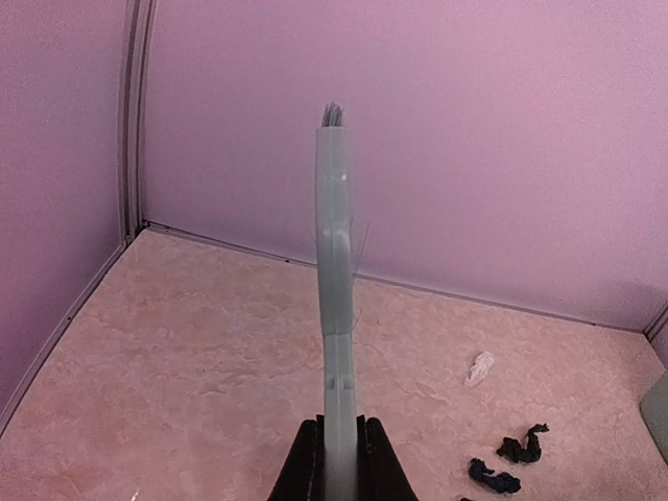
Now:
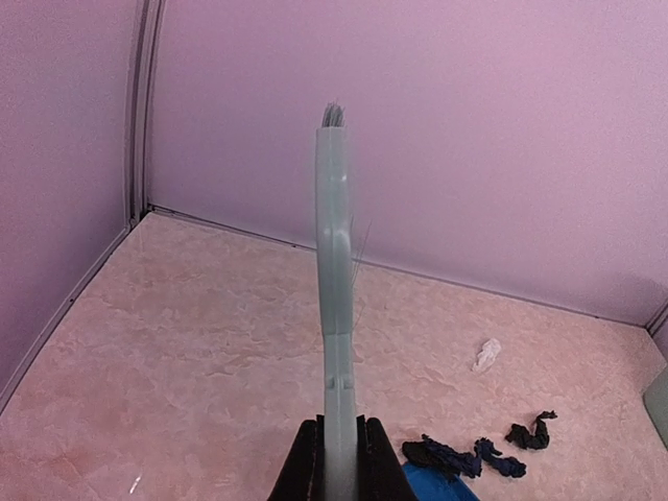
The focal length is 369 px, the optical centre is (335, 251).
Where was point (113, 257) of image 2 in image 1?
[108, 275]
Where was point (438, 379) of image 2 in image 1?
[430, 394]
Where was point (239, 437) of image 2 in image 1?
[232, 455]
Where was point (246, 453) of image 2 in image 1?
[239, 470]
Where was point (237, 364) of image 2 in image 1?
[230, 383]
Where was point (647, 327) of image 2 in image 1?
[645, 332]
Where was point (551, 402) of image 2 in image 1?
[545, 414]
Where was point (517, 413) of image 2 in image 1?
[509, 427]
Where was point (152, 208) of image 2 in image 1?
[148, 224]
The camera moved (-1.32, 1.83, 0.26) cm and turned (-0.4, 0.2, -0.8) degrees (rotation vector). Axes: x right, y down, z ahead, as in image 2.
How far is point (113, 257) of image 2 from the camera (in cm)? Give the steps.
Same point in image 1: (108, 275)
Lens distortion: too large to triangulate
Depth by eye ≈ 43.7 cm
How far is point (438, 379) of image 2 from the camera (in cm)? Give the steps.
Same point in image 1: (430, 394)
Lens distortion: too large to triangulate
Depth by eye ≈ 42.1 cm
